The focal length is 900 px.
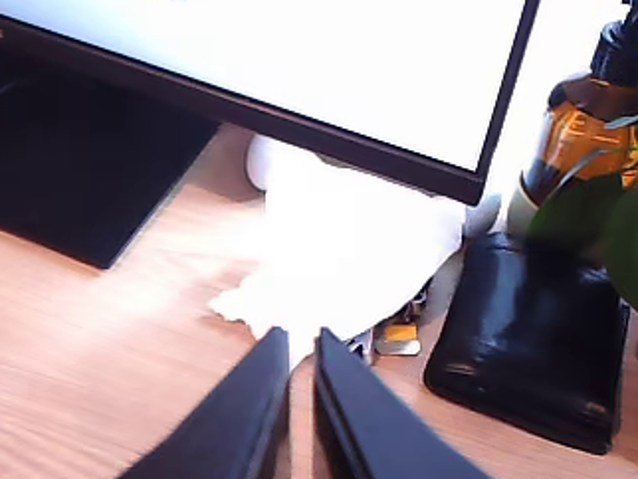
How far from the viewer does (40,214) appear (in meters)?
0.530

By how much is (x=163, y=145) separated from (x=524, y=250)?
0.236 m

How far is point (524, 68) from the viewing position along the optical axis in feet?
1.214

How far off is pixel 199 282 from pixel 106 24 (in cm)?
15.7

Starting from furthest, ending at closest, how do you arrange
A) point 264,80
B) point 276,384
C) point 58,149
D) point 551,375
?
point 58,149
point 551,375
point 264,80
point 276,384

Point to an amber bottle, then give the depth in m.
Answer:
(591, 121), 0.468 m

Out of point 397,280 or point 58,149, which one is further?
point 58,149

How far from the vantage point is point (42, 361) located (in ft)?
1.537

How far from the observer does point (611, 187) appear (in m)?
0.481

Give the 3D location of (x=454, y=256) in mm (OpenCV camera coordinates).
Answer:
(81, 10, 542)

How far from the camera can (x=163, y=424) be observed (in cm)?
45.0

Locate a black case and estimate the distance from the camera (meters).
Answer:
(531, 339), 0.477 meters

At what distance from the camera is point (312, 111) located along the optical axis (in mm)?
420

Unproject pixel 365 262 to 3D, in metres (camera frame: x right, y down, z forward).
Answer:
(0.024, 0.012, 0.479)

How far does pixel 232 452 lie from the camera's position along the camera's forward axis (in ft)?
0.309

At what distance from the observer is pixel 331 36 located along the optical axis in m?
0.391

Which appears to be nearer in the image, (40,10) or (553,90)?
(40,10)

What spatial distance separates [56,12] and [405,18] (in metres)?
0.183

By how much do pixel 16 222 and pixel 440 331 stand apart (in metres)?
0.252
